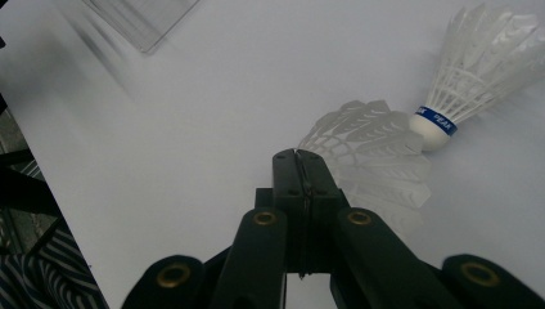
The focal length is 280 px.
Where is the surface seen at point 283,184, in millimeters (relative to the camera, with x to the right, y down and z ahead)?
(4, 10, 88)

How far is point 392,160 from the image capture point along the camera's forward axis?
13.7 centimetres

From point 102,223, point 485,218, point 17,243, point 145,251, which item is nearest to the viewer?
point 485,218

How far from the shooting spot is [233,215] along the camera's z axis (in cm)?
21.0

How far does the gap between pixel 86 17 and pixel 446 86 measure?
39.1 cm

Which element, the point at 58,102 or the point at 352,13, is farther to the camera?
the point at 58,102

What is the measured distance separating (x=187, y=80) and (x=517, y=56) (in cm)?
23.8

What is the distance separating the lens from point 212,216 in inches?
8.44

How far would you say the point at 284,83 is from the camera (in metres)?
0.232

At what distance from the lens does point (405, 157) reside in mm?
135

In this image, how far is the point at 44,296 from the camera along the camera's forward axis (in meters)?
0.327

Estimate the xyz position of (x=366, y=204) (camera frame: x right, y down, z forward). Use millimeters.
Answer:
(48, 25, 140)

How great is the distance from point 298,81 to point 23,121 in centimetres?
31.3

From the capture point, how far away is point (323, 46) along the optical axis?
231mm

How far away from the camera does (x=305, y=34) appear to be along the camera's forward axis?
240 millimetres

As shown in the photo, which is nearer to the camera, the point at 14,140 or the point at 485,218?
the point at 485,218

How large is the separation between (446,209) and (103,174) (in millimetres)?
278
